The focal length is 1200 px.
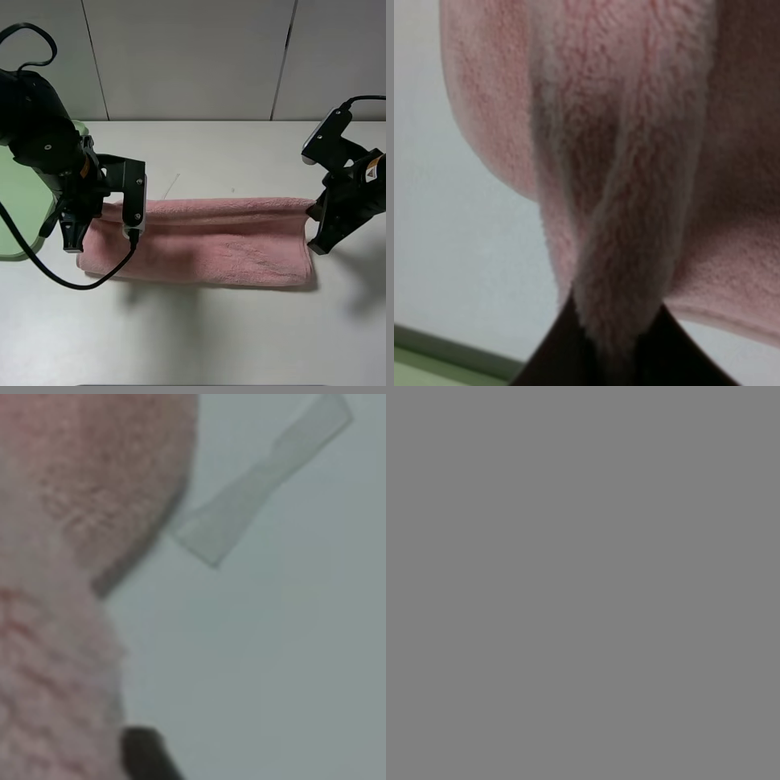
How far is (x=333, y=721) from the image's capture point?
217 millimetres

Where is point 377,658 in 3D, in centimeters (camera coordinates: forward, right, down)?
(22.0, 3.2, 1.2)

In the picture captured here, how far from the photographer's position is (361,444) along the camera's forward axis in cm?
21.9

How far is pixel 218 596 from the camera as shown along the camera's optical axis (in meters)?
0.209

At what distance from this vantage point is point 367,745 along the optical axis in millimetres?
220

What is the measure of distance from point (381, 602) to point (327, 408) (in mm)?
36

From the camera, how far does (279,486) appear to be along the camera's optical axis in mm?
213

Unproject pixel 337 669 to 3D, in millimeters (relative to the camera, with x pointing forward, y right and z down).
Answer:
(217, 25, 14)

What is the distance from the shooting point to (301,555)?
215 millimetres

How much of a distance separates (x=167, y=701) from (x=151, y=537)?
0.091ft

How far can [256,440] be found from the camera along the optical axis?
0.692 feet

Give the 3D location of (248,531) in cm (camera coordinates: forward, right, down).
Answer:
(21.1, 0.9, -1.0)

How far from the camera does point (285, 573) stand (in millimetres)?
213

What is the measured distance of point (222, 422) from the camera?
20.9cm
